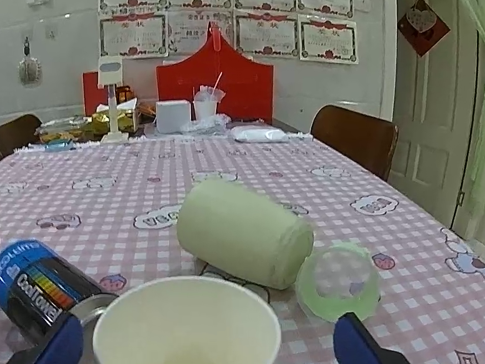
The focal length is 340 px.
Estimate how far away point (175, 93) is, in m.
1.141
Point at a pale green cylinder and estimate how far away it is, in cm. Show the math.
Pixel: (234, 228)
Opposite edges: (224, 271), (263, 195)
Size in the image = sqrt((263 - 224)^2 + (271 - 195)^2) = 85 px
Real size ≈ 7.3 cm
Distance = focal length * real size / size in the image = 340 * 7.3 / 85 = 29.2 cm
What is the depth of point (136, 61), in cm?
125.0
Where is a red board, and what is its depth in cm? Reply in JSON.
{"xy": [246, 80], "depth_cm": 112.6}
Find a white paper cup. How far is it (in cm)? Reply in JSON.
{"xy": [188, 348], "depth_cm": 17.3}
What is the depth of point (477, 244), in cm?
172.3
